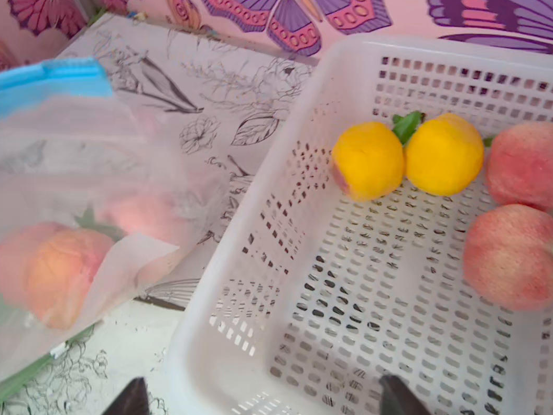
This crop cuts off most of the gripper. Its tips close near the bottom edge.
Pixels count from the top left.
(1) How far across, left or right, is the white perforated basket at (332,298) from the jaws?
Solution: right: 6.2 cm
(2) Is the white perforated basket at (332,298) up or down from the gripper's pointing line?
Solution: down
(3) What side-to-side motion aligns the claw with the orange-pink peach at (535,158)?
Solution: right: 22.1 cm
